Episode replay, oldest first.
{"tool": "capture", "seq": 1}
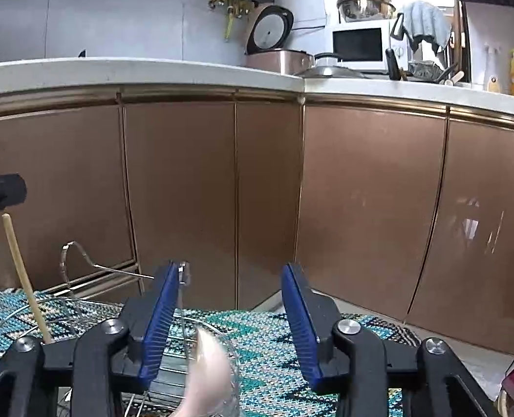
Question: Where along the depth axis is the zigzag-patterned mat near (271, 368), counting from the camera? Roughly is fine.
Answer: Approx. 28 cm.

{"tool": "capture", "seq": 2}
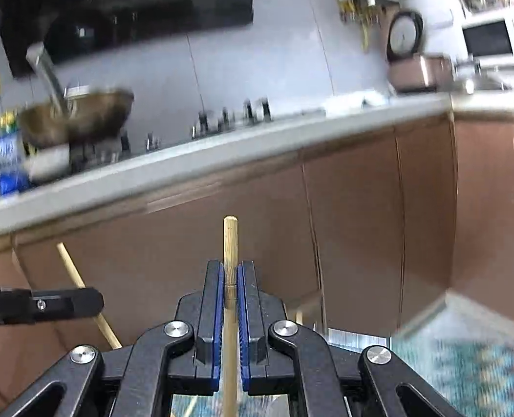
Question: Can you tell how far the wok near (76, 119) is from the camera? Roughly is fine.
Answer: Approx. 54 cm.

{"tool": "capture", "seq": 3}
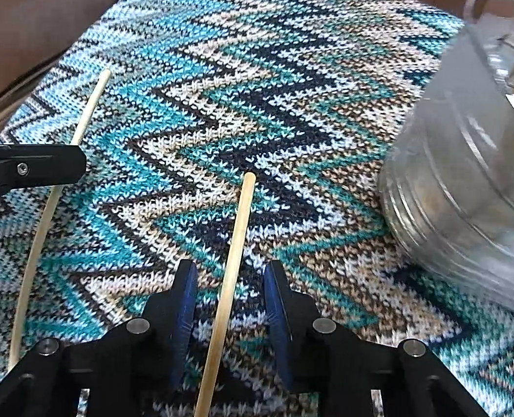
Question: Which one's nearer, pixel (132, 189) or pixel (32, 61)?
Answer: Pixel (132, 189).

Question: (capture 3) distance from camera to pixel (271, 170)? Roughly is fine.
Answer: Approx. 14 cm.

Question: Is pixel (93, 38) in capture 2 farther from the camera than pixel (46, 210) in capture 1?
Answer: Yes.

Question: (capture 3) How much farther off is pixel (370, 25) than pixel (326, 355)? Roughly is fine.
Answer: Approx. 10 cm.

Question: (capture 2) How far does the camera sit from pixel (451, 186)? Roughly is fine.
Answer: Approx. 83 cm.

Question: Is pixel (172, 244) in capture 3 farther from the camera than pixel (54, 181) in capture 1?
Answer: No.

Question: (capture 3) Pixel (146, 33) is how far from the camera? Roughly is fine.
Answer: Approx. 19 cm.

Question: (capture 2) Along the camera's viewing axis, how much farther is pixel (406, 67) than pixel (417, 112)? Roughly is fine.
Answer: Approx. 43 cm.

